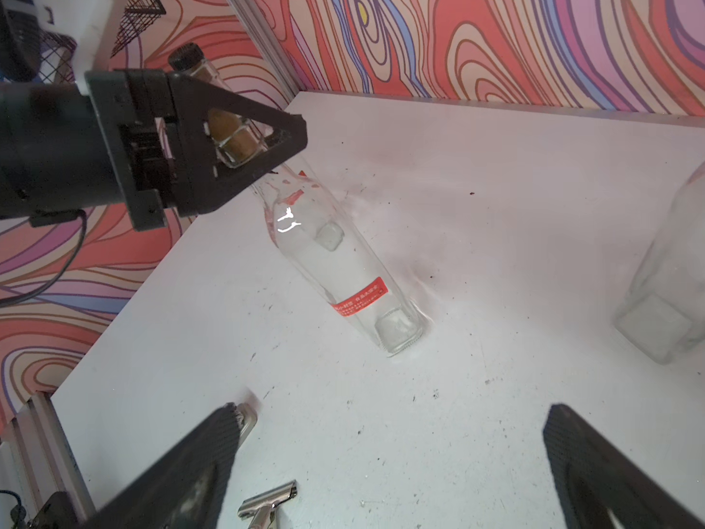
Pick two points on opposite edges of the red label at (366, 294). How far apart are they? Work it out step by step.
Real span ≈ 4.9 cm
Edges: (338, 312), (385, 284)
Apparent span = √((385 - 338)² + (312 - 284)²) = 55 px
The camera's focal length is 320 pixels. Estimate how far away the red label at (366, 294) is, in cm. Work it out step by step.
Distance = focal length · real span / apparent span = 320 · 4.9 / 55 = 28.5 cm
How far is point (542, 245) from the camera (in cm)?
37.5
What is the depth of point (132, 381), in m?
0.485
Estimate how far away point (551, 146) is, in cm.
44.0
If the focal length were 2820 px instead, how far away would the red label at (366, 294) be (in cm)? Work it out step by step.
Distance = focal length · real span / apparent span = 2820 · 4.9 / 55 = 251.2 cm
